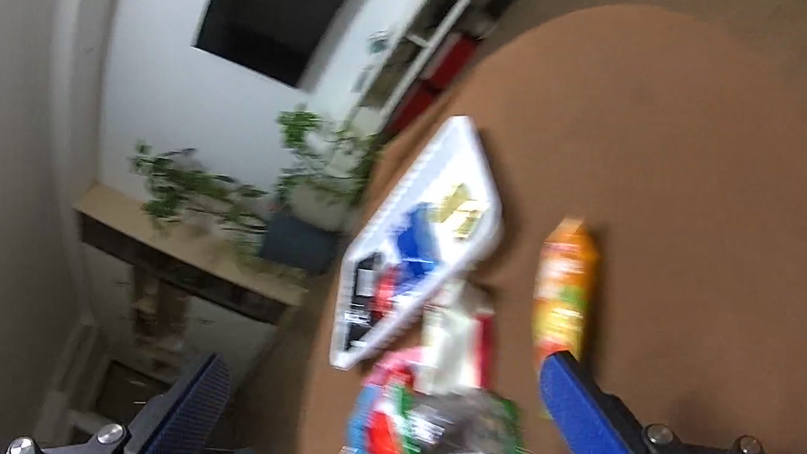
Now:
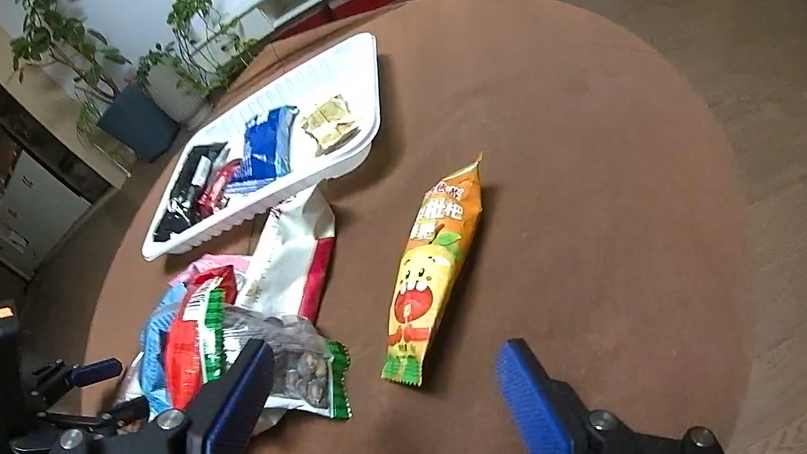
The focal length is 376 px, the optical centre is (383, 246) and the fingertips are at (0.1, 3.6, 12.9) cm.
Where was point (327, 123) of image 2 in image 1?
[457, 213]
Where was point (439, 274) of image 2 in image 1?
[567, 326]
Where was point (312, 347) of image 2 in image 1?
[486, 410]
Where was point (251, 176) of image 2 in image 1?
[409, 276]
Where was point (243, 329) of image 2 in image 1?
[431, 413]
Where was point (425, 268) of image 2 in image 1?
[553, 323]
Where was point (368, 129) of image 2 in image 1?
[492, 208]
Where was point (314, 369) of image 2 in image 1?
[491, 428]
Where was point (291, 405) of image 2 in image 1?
out of view
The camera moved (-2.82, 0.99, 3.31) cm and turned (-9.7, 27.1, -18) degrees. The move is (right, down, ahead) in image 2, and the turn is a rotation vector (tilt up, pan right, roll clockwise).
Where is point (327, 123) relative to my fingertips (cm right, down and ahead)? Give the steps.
Match in image 1: (457, 213)
Lens distortion: too large to triangulate
Estimated depth ≈ 27.6 cm
Right of the camera ≈ -4.3 cm
Down from the camera ≈ -9.5 cm
From the fingertips = (right, down, depth) - fingertips = (-4.3, -9.5, 27.6) - (0.1, 3.6, 12.9) = (-4.4, -13.1, 14.7) cm
Is that point where the fingertips would close? no
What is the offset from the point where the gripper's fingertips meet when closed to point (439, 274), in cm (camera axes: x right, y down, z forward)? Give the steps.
Match in image 1: (567, 326)
Lens distortion: too large to triangulate
Estimated depth ≈ 15.5 cm
Right of the camera = (x - centre x) · depth / focal length = (439 - 383) · 15.5 / 376 = 2.3 cm
Down from the camera = (y - centre y) · depth / focal length = (274 - 246) · 15.5 / 376 = 1.2 cm
From the fingertips = (right, down, depth) - fingertips = (2.3, 1.2, 15.5) - (0.1, 3.6, 12.9) = (2.2, -2.4, 2.6) cm
Is that point where the fingertips would close? no
